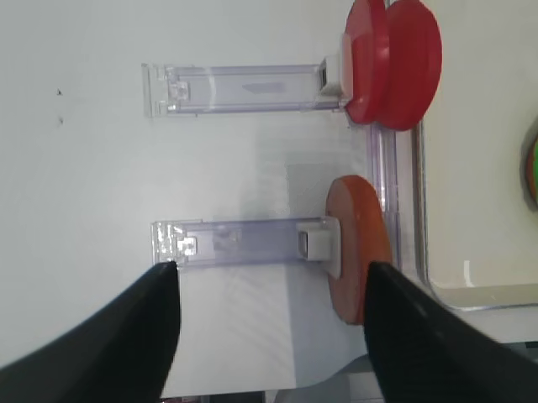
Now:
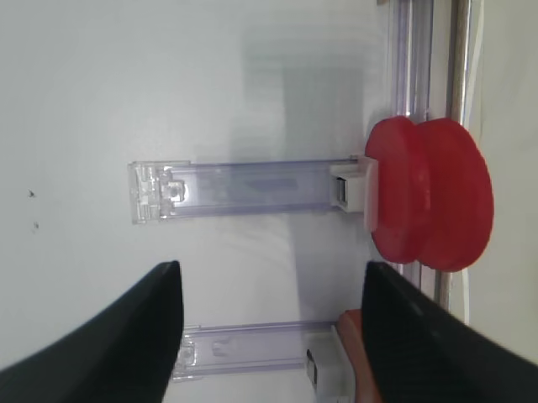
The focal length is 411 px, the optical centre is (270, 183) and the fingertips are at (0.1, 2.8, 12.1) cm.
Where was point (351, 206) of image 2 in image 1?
[330, 81]
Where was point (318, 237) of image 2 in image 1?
[305, 135]
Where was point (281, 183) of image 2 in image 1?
[271, 86]
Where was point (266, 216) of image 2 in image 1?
[260, 115]
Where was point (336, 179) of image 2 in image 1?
[318, 74]
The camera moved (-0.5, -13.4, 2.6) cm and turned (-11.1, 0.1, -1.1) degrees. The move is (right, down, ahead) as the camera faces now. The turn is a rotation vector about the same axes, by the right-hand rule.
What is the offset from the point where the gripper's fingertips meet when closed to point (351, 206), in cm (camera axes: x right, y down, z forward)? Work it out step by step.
In image 1: (330, 81)
Lens distortion: small
Without the rotation = (330, 81) rotated by (11.1, -0.1, 1.1) degrees = (336, -8)
Parallax in y = -8 - 206 = -214 px
Pixels from centre = -8 - 183 = -191 px
Depth = (focal length × move down - pixels from centre × move ahead) / parallax = (411 × (-13.4) - (-191) × 2.6) / (-214) = (-5507.4 - (-496.6)) / (-214) = -5010.8 / (-214) = 23.4 cm
Right of the camera = (x - centre x) × depth / focal length = (351 - 270) × 23.4 / 411 = 4.6 cm
Down from the camera = (y - centre y) × depth / focal length = (206 - 183) × 23.4 / 411 = 1.3 cm
Offset = (right, down, depth) - fingertips = (4.6, 1.3, 23.4) - (0.1, 2.8, 12.1) = (4.5, -1.5, 11.3) cm
Between the fingers? no
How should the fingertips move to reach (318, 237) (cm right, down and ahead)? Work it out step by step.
In image 1: (305, 135)
Lens distortion: small
Without the rotation = (305, 135) rotated by (11.1, -0.1, 1.1) degrees = (307, 52)
Parallax in y = 52 - 237 = -185 px
Pixels from centre = 52 - 183 = -131 px
Depth = (focal length × move down - pixels from centre × move ahead) / parallax = (411 × (-13.4) - (-131) × 2.6) / (-185) = (-5507.4 - (-340.6)) / (-185) = -5166.8 / (-185) = 27.9 cm
Right of the camera = (x - centre x) × depth / focal length = (318 - 270) × 27.9 / 411 = 3.3 cm
Down from the camera = (y - centre y) × depth / focal length = (237 - 183) × 27.9 / 411 = 3.7 cm
Offset = (right, down, depth) - fingertips = (3.3, 3.7, 27.9) - (0.1, 2.8, 12.1) = (3.2, 0.9, 15.8) cm
Between the fingers? no
